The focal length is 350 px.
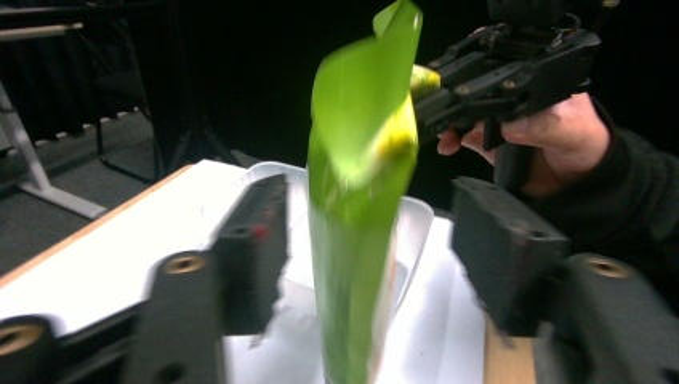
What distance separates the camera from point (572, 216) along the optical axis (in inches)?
9.67

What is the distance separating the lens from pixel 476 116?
0.18m

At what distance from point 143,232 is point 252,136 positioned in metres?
0.97

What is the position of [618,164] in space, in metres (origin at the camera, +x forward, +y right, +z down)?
(0.228, 0.185, -0.019)

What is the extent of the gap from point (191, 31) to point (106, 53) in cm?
93.0

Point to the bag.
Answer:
[353, 240]

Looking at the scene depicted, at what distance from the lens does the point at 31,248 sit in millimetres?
1328

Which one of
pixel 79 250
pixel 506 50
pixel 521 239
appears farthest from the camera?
pixel 79 250

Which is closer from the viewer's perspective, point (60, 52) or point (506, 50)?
point (506, 50)

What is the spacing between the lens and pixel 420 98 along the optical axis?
0.589 ft

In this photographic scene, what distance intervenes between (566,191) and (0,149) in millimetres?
1988

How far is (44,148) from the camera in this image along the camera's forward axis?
197.8 centimetres

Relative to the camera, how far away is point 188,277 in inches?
2.59

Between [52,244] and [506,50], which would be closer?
[506,50]

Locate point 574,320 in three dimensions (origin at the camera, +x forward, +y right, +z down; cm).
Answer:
(6.3, 4.3, 2.4)

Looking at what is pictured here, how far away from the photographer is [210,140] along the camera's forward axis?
1.53 meters

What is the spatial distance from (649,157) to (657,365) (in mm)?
260

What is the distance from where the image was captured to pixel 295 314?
1.223 feet
